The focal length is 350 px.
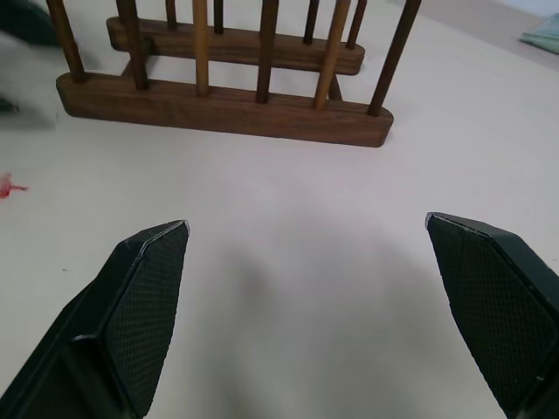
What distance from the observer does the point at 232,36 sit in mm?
284

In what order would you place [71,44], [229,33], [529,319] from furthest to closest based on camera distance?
[229,33] > [71,44] > [529,319]

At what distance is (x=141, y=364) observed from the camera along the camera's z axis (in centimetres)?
6.8

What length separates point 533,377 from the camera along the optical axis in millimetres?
61

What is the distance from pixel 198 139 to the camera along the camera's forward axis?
218mm

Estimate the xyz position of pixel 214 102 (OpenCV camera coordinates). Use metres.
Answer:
(-0.038, -0.067, 0.215)

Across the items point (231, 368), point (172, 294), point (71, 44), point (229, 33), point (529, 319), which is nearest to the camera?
point (529, 319)

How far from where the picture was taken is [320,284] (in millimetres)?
153

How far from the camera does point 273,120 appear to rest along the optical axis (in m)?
0.218

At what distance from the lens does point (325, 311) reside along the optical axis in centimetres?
14.5

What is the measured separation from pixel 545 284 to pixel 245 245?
0.391ft

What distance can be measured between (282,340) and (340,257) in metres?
0.048

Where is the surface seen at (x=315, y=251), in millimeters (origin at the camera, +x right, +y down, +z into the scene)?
(19, 20, 165)

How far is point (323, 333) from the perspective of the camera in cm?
13.8

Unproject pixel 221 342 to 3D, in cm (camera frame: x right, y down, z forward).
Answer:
(-2.0, 5.0, 13.1)

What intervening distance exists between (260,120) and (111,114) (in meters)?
0.094

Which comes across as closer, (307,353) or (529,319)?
(529,319)

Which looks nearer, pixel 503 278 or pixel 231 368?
pixel 503 278

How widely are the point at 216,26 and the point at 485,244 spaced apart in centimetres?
27.6

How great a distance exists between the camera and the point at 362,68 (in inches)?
12.46

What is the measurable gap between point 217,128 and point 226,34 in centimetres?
11.3

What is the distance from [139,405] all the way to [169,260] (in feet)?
0.105
